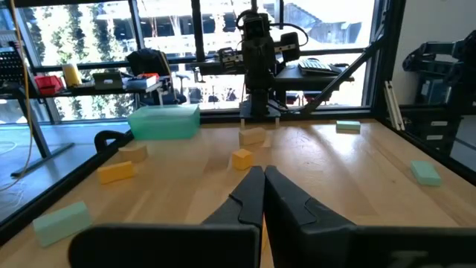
If you swept your gaze across the photo from one side edge to the other, which edge, right or left, should you start from to reach the small orange block at column 114, row 172 as late as possible?
right
If you slide a sheet of paper up over the printed photo from its bottom edge, which of the small orange block at column 114, row 172 or the teal block at column 58, row 224 gets hidden first?
the teal block
